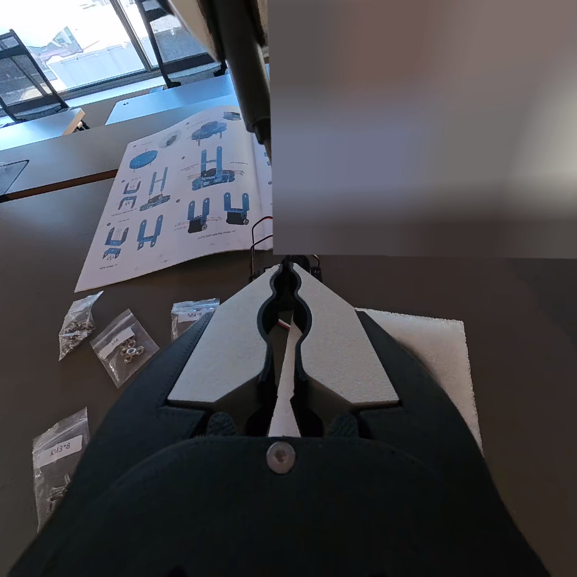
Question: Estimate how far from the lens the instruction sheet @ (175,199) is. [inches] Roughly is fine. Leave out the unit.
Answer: 11

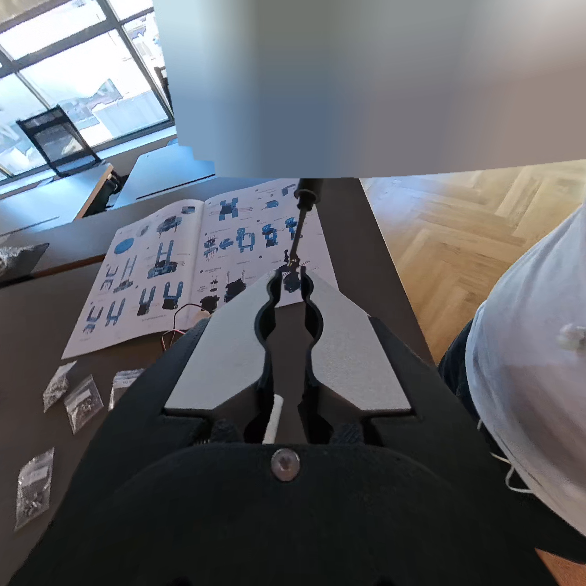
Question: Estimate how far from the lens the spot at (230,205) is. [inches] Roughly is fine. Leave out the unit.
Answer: 18

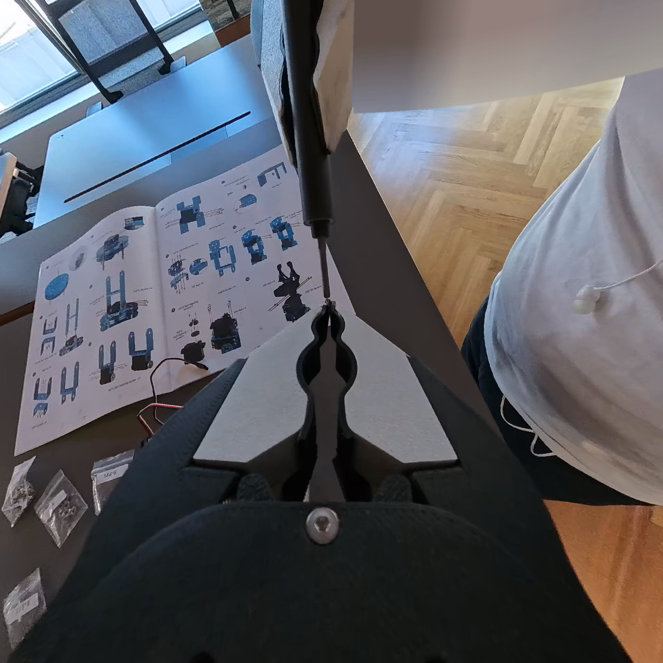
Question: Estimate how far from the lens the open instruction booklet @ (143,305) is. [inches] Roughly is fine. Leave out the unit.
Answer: 13

